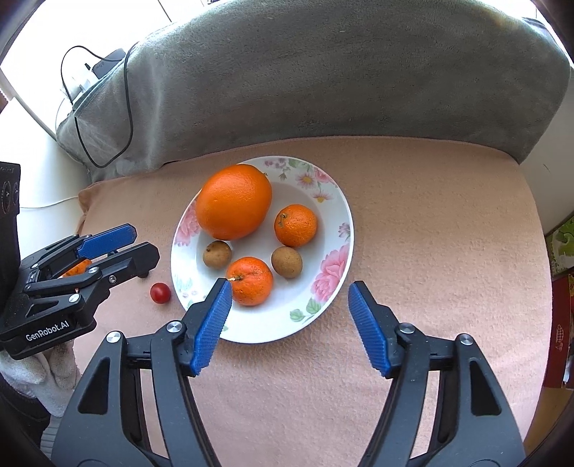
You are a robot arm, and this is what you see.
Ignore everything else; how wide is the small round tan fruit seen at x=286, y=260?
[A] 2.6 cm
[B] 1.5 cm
A

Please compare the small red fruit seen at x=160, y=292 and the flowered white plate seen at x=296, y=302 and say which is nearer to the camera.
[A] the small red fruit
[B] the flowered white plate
B

